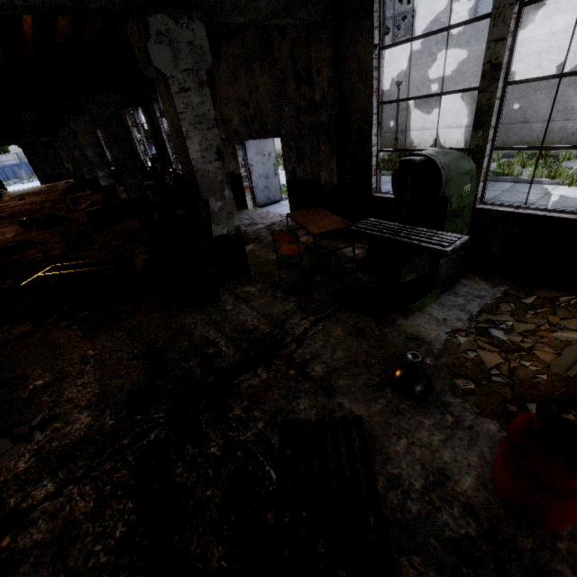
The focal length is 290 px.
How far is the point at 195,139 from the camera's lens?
4.20 meters

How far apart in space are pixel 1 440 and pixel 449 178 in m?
5.93

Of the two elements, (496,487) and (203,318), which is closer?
(496,487)

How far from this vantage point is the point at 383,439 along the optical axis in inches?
103

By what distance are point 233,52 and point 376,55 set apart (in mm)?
4459

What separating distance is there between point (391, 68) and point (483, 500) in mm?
17414

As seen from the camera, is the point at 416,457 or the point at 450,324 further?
the point at 450,324

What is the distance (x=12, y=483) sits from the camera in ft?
9.01

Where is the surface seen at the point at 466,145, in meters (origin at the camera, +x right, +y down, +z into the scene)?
(7.96, -6.39, 12.90)

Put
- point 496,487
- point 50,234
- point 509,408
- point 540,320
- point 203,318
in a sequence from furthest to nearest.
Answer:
1. point 50,234
2. point 203,318
3. point 540,320
4. point 509,408
5. point 496,487

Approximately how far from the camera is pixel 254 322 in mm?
4430

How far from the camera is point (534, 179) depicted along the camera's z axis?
8.64 meters

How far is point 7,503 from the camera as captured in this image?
2592 millimetres

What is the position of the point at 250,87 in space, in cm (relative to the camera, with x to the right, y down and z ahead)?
(-100, -524, 750)

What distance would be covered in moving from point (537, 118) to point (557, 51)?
6.41 ft

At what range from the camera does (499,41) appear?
11.7 ft

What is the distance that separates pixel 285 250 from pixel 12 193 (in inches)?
1362

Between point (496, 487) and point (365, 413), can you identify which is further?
point (365, 413)

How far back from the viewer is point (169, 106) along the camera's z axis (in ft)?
13.4

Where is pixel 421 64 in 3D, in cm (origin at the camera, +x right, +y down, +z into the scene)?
(597, -1006, 1296)

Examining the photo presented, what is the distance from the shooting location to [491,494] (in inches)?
85.2

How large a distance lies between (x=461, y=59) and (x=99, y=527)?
672 inches

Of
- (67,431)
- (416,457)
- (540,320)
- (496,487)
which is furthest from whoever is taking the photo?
(540,320)
